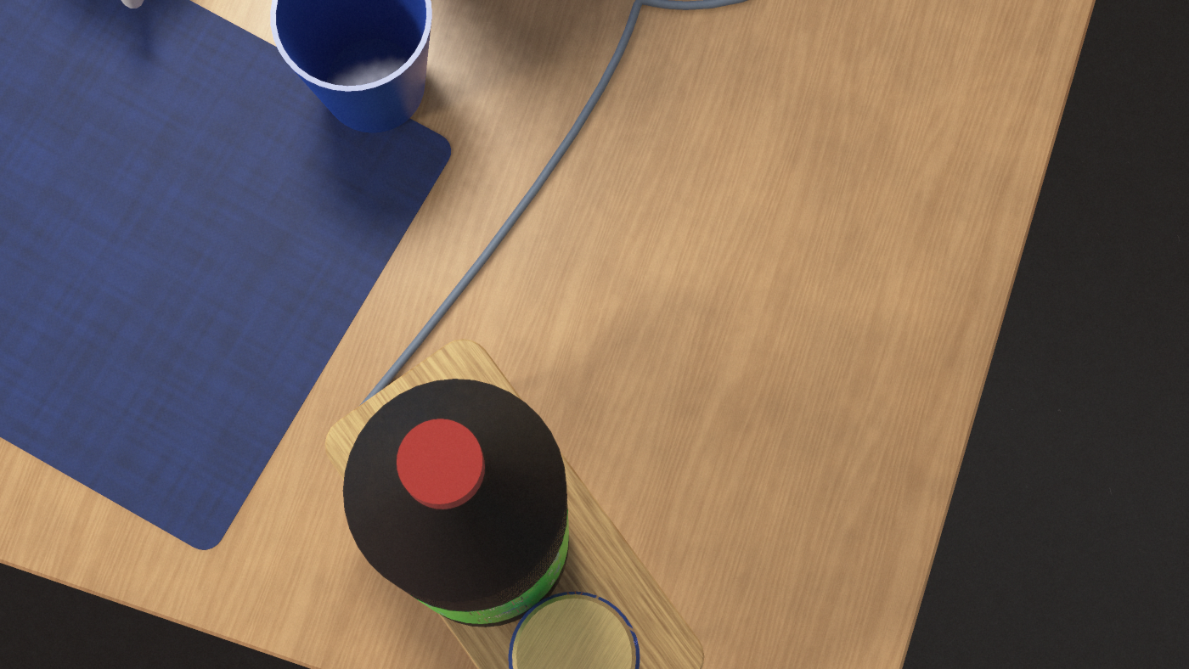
Find the depth of the bottle located at (460, 500). I need it in cm. No need to be exact.
Answer: Somewhere near 61 centimetres.
Find the depth of the cup located at (357, 55). I need it in cm. No need to be exact.
Answer: Somewhere near 105 centimetres.
Find the depth of the spot at pixel (345, 266). I need it in cm. No need to be exact.
Answer: Somewhere near 103 centimetres.
Find the depth of the spot at pixel (881, 488). I need it in cm. No need to be exact.
Answer: Somewhere near 101 centimetres.
Find the depth of the spot at pixel (347, 42). I need it in cm. No need to be exact.
Answer: Somewhere near 105 centimetres.
Find the depth of the spot at pixel (535, 407). I need it in cm. No need to be exact.
Answer: Somewhere near 102 centimetres.
How far is the spot at pixel (501, 630) from me, looking through this camera, in cm? No need to be exact.
Answer: Estimated at 90 centimetres.
